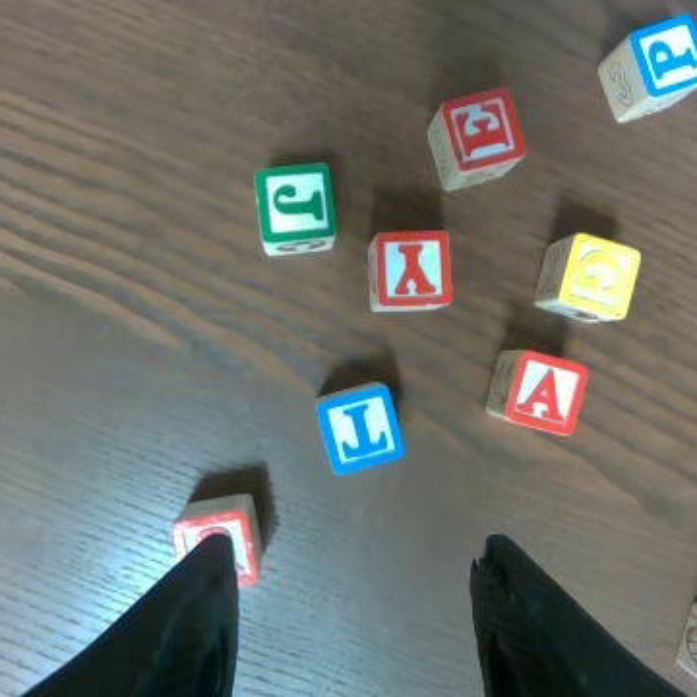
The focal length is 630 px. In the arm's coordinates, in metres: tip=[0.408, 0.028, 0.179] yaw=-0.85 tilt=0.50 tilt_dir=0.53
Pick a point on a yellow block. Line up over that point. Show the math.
Yellow block: pixel (603, 264)
Spot straight below the gripper: (305, 439)
Gap right in the image ≈ 0.121 m
Gap up in the image ≈ 0.075 m
Image right, in the arm's axes = (cos(yaw), sin(yaw)) = (cos(-0.85), sin(-0.85)) = (0.660, -0.751)
Image up, in the arm's axes = (-sin(yaw), cos(yaw)) = (0.751, 0.660)
Move = gap right × image right + gap up × image up = 0.121 × (0.660, -0.751) + 0.075 × (0.751, 0.660) = (0.136, -0.041) m
New position = tip + move = (0.408, 0.028) + (0.136, -0.041) = (0.544, -0.013) m
Distance to move = √(0.136² + (-0.041)²) = 0.142 m
Already lined up (within 0.02 m)? 0.142 ≥ 0.02, so no
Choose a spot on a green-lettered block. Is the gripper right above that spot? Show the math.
Green-lettered block: pixel (293, 186)
Spot straight below the gripper: (305, 439)
Gap right in the image ≈ -0.007 m
Gap up in the image ≈ 0.104 m
Image right, in the arm's axes = (cos(yaw), sin(yaw)) = (cos(-0.85), sin(-0.85)) = (0.660, -0.751)
Image up, in the arm's axes = (-sin(yaw), cos(yaw)) = (0.751, 0.660)
Move = gap right × image right + gap up × image up = -0.007 × (0.660, -0.751) + 0.104 × (0.751, 0.660) = (0.073, 0.074) m
New position = tip + move = (0.408, 0.028) + (0.073, 0.074) = (0.481, 0.102) m
Distance to move = √(0.073² + 0.074²) = 0.104 m
Lined up (within 0.02 m)? 0.104 ≥ 0.02, so no
